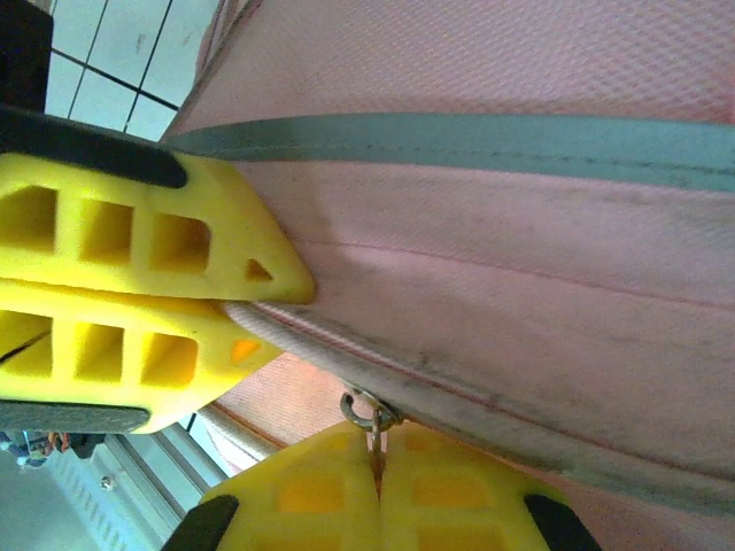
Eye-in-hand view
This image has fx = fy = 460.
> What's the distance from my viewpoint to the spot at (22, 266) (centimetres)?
Measured from the camera, the spot at (22, 266) is 7.1 centimetres away.
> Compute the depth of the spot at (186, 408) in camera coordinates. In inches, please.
Relative to the camera, the spot at (186, 408) sits at a depth of 3.6 inches.
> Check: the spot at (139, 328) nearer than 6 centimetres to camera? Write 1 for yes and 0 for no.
0
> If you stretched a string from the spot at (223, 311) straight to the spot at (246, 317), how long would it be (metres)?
The Euclidean distance from the spot at (223, 311) to the spot at (246, 317) measures 0.005 metres.
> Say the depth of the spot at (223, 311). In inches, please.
In camera coordinates, the spot at (223, 311) has a depth of 3.5 inches.
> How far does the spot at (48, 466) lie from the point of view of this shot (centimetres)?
In this image, the depth of the spot at (48, 466) is roughly 40.0 centimetres.
